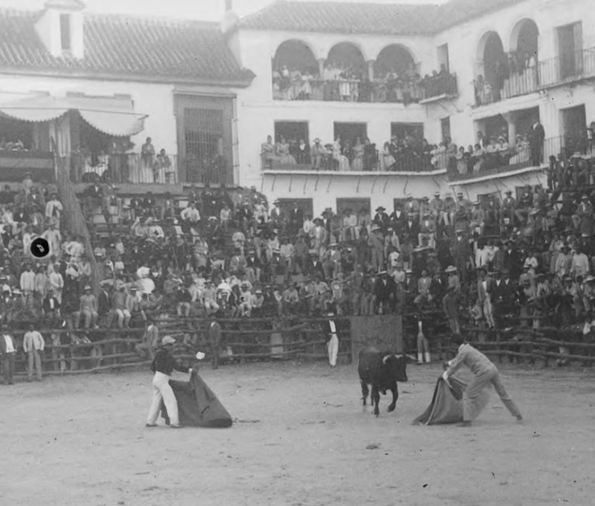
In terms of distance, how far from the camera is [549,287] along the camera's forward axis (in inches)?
1073

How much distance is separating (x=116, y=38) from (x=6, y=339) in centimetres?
1892

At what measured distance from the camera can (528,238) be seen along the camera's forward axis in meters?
30.7

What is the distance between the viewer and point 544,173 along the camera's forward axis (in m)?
38.8

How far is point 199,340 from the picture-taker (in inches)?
1155

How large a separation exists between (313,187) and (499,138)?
6.81 metres

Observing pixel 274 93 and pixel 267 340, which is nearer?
pixel 267 340

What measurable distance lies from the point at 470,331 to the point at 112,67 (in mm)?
17399

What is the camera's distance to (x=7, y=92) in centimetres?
3875

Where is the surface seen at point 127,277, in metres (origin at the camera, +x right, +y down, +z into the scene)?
(-4.33, 0.63, 30.88)

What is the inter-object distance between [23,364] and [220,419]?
1080 centimetres

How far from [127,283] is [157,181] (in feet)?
33.9

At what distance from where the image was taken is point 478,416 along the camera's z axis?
711 inches

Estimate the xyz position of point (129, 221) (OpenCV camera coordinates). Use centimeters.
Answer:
(-493, -93, 3550)

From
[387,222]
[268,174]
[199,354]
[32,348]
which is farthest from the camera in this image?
[268,174]

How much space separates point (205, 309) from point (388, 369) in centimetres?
1210

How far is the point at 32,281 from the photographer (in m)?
28.6

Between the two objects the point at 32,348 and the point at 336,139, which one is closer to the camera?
the point at 32,348

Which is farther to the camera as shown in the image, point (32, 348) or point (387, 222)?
point (387, 222)

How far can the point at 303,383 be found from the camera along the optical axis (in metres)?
25.2

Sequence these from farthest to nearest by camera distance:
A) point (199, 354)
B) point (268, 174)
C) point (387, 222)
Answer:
1. point (268, 174)
2. point (387, 222)
3. point (199, 354)

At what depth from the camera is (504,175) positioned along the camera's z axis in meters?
40.2

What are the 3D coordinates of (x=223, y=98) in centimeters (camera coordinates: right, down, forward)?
(-262, -543, 4256)
